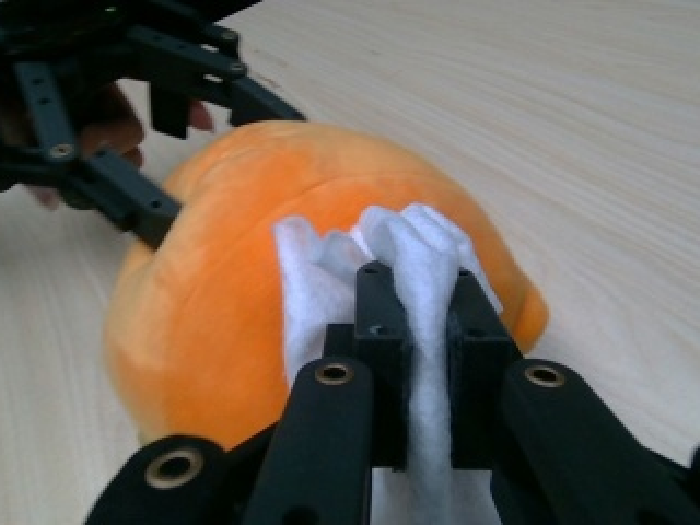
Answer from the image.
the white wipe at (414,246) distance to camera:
3.7 inches
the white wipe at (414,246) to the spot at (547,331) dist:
4.7 inches
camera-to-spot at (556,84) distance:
11.9 inches
